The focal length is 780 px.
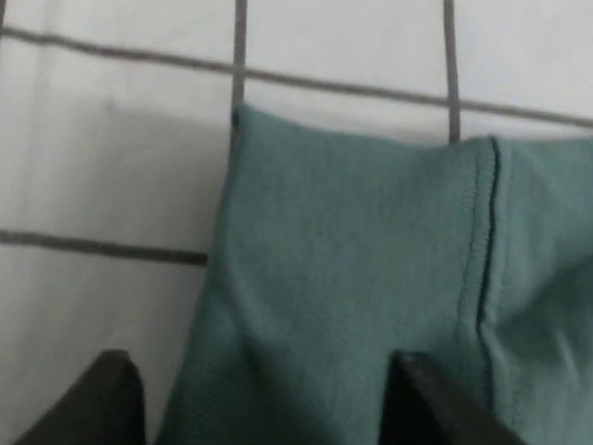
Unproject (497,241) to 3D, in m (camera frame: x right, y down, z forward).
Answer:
(0.040, 0.004, 0.160)

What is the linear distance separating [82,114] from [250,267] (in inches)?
1.78

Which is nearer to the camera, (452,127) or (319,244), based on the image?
(319,244)

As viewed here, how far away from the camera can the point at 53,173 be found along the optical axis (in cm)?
14.6

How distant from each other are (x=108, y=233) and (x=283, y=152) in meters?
0.039

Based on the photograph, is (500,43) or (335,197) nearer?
(335,197)

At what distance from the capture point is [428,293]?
0.502 feet

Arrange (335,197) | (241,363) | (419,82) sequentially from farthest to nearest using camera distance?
(419,82)
(335,197)
(241,363)

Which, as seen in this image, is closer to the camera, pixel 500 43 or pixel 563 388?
pixel 563 388

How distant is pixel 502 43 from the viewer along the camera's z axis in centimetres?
18.6

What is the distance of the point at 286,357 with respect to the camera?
13.7 centimetres

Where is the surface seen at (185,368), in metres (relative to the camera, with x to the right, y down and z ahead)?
(-0.019, 0.026, 0.136)

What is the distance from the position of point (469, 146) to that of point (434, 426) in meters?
0.082

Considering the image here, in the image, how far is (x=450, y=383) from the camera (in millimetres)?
106

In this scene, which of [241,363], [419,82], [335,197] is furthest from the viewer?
[419,82]

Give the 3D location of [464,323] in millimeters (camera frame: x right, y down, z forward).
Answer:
(32, 19, 153)

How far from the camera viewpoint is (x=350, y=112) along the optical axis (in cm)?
16.8

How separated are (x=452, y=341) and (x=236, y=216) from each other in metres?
0.048

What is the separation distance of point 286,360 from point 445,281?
3.8cm

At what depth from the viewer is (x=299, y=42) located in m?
0.171

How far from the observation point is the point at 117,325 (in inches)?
5.51

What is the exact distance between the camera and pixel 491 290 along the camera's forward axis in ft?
0.514

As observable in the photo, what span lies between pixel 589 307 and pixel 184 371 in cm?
8.3
